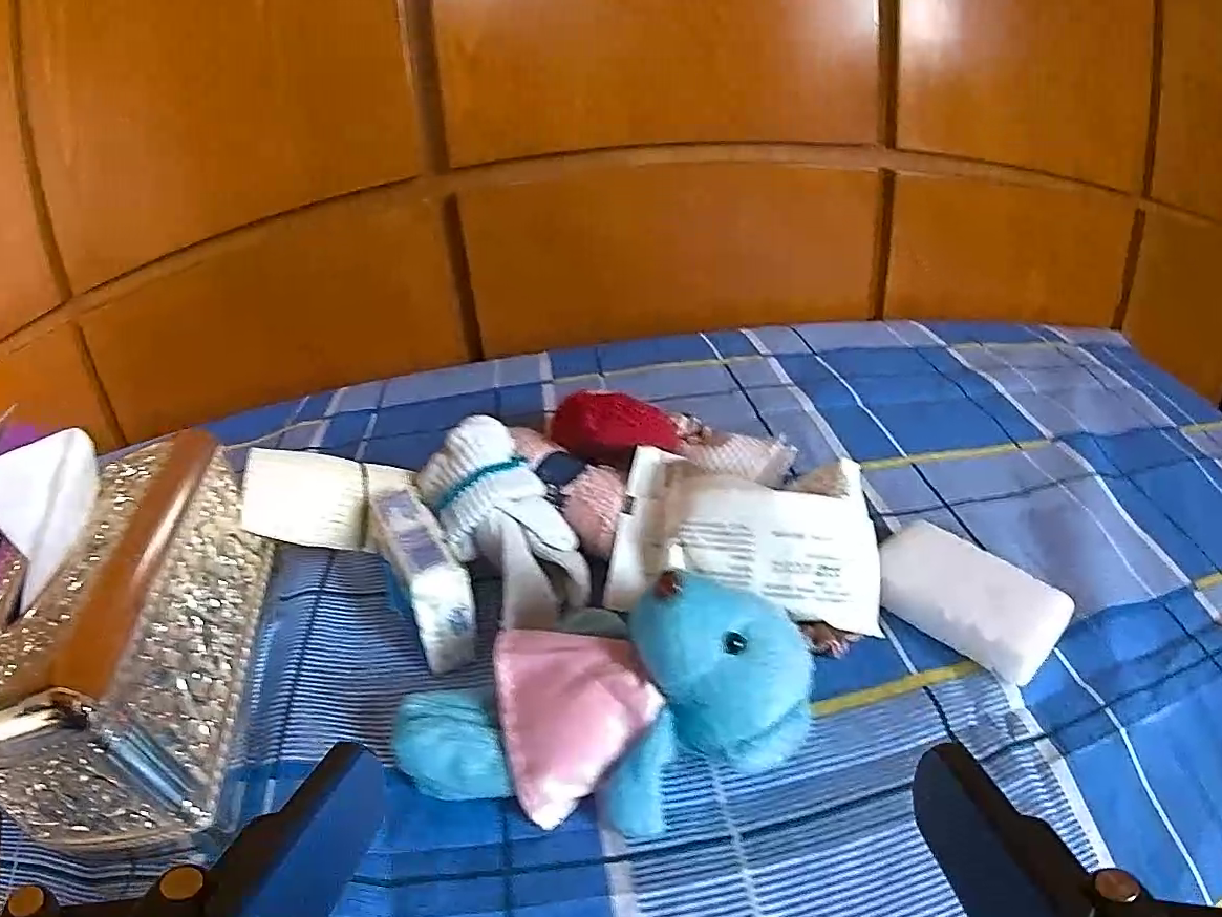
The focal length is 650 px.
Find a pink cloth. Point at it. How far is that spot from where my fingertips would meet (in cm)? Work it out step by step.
Where the fingertips would meet: at (654, 732), depth ≈ 12.9 cm
Pink cloth: at (567, 709), depth ≈ 21.3 cm
Forward = object depth - fingertip depth = 21.3 - 12.9 = 8.4 cm
Right of the fingertips ≈ -2.8 cm
Down from the fingertips ≈ 1.6 cm
Distance = sqrt(forward^2 + right^2 + down^2) = sqrt(8.4^2 + (-2.8)^2 + 1.6^2) = 9.0 cm
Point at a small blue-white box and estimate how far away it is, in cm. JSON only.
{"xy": [426, 573], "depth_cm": 24.1}
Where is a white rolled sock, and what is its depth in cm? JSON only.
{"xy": [494, 493], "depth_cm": 28.2}
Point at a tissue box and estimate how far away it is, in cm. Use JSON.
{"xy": [105, 649], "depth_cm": 14.7}
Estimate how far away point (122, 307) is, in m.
0.403
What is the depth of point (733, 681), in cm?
20.1
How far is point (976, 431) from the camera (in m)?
0.403
